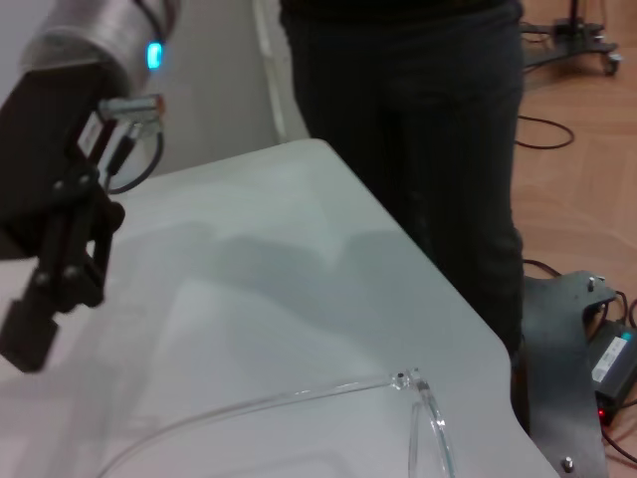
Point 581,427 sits one hundred one centimetres from the camera.
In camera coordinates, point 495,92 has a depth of eighty centimetres.
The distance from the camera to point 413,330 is thirty-eight centimetres.
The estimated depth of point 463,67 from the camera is seventy-eight centimetres.
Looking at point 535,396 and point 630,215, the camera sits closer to point 535,396.
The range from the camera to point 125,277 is forty-nine centimetres.
